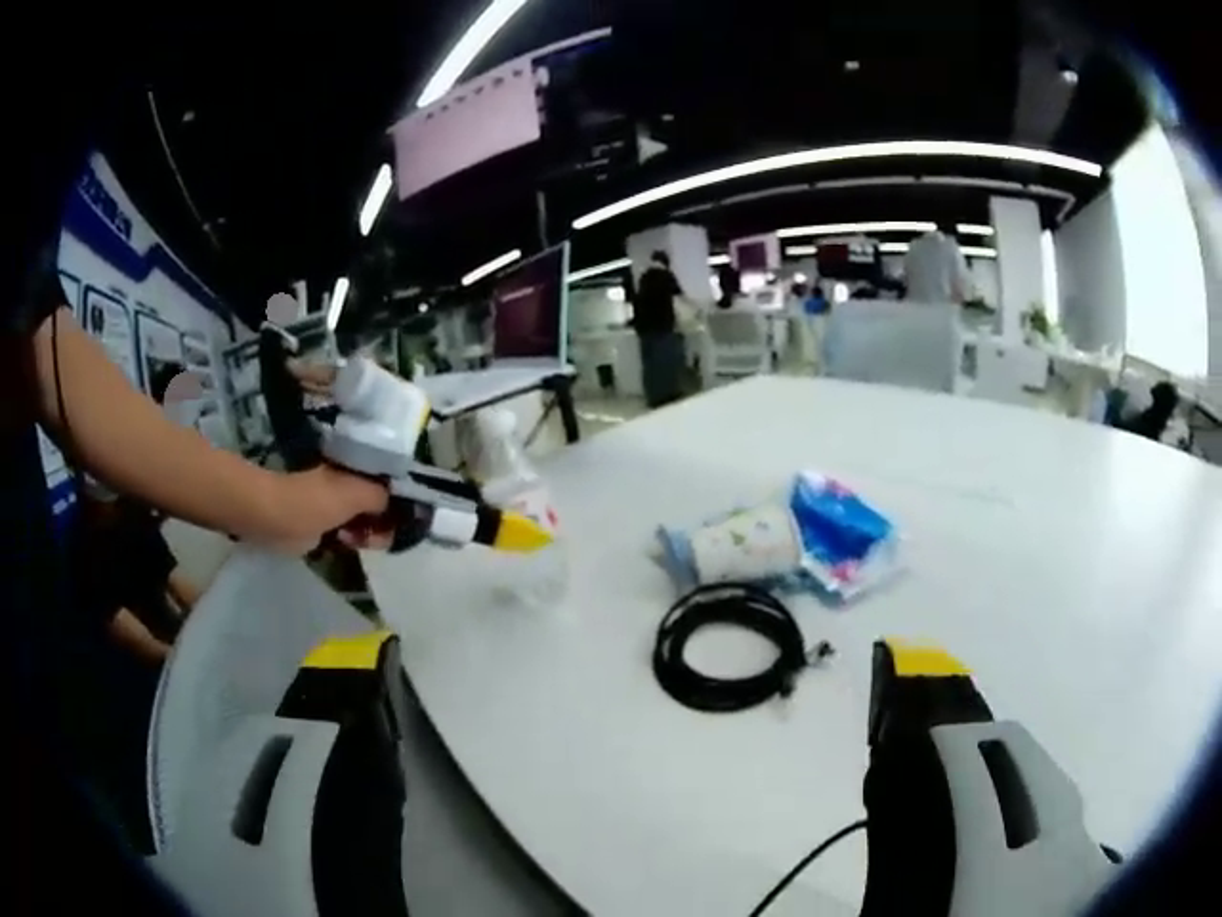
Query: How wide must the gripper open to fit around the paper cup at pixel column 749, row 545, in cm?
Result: 5.5 cm.
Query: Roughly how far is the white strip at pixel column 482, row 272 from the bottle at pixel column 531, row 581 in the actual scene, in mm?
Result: 5770 mm.
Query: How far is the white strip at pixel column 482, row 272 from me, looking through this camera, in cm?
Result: 499.4 cm.
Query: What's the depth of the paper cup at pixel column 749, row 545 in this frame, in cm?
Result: 29.5 cm.
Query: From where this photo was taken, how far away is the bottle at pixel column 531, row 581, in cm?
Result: 38.2 cm.
